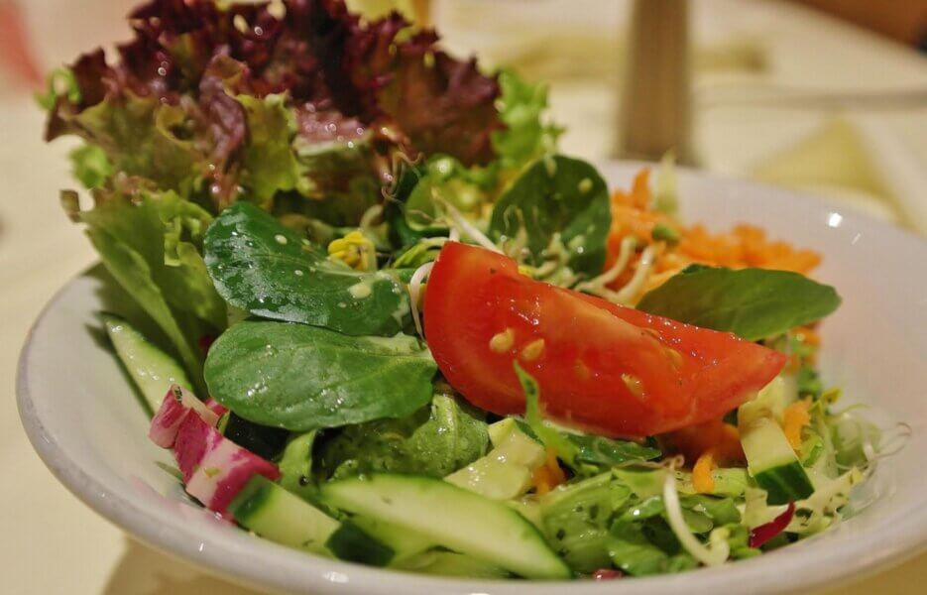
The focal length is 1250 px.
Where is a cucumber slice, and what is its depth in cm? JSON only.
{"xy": [450, 521], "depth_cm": 20.1}
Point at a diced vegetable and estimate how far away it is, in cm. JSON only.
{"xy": [215, 464], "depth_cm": 21.0}
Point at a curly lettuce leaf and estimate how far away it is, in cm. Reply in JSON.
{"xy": [159, 262], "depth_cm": 25.3}
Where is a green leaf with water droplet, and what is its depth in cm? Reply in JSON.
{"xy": [316, 376], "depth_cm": 21.6}
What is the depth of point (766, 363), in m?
0.229
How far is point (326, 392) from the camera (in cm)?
21.4
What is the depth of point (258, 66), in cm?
27.9
